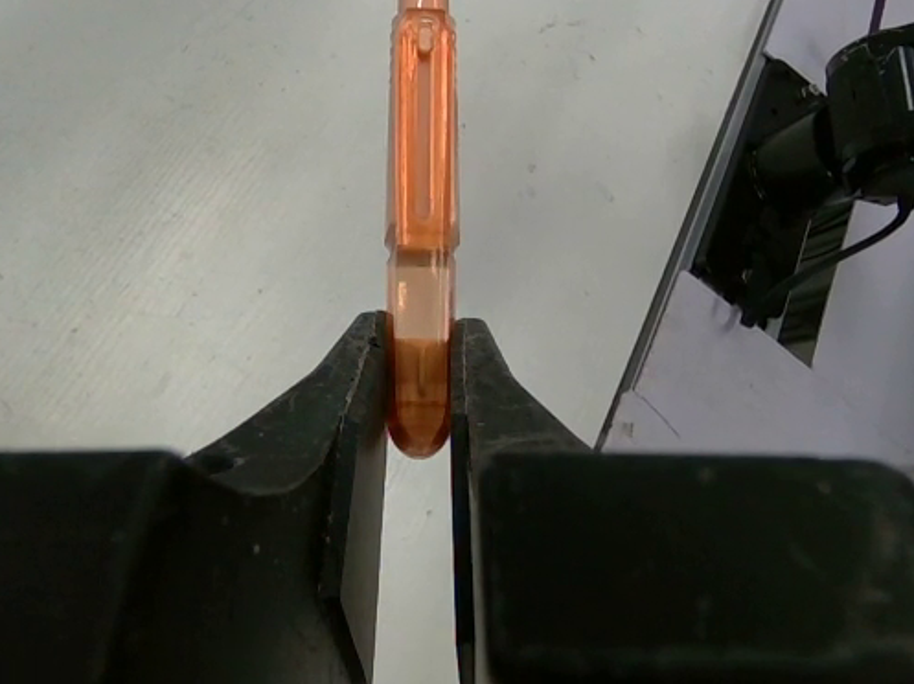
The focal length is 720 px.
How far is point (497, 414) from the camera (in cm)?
9.2
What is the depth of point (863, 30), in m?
0.60
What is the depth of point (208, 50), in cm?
37.4
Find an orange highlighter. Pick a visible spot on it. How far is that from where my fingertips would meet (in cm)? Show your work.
Where the fingertips would meet: at (425, 334), depth ≈ 14.9 cm
Orange highlighter: at (422, 116), depth ≈ 14.1 cm
Ahead = object depth − fingertip depth = 14.1 − 14.9 = -0.8 cm
Right of the fingertips ≈ 0.0 cm
Down from the fingertips ≈ -4.3 cm
Straight-line distance = √(ahead² + right² + down²) = √((-0.8)² + 0.0² + (-4.3)²) = 4.4 cm
